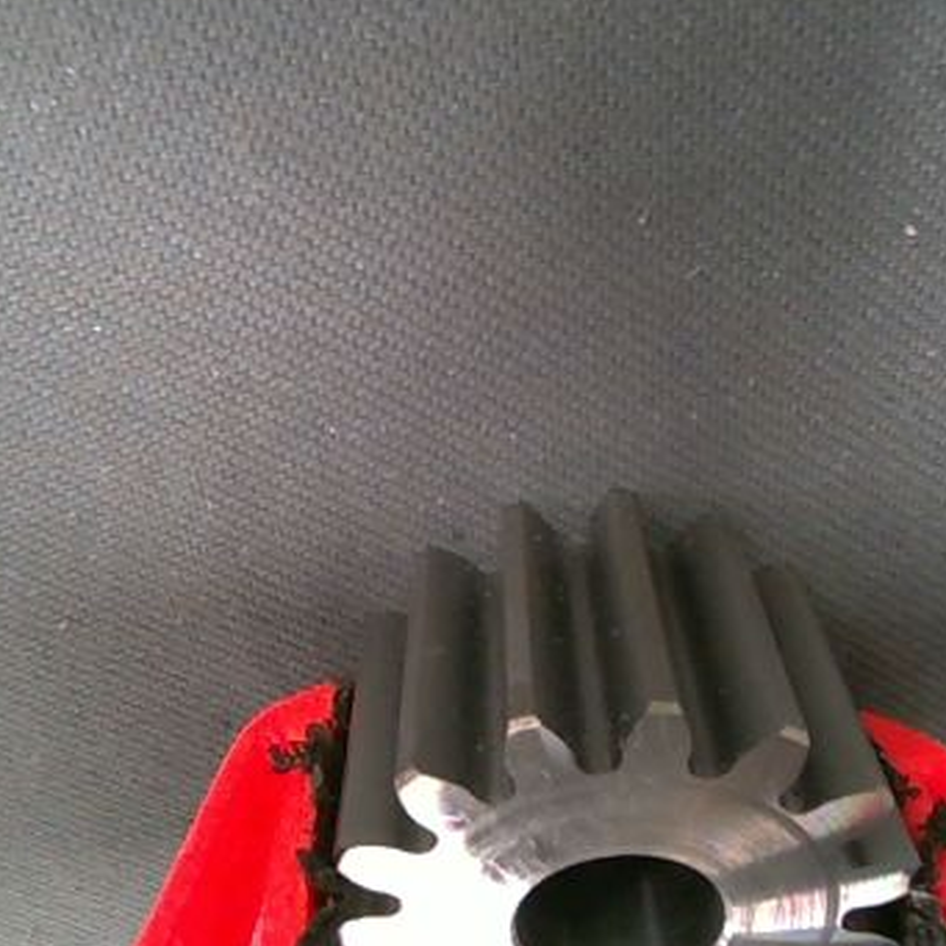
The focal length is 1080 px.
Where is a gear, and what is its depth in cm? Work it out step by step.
Position in the image: (620, 808)
Edges: (348, 787), (886, 787)
Apparent size = 886 − 348 = 538 px
Real size ≈ 3.7 cm
Depth = focal length × real size / apparent size = 1080 × 3.7 / 538 = 7.4 cm
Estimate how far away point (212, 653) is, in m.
0.094
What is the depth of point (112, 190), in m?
0.073
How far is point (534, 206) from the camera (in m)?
0.074
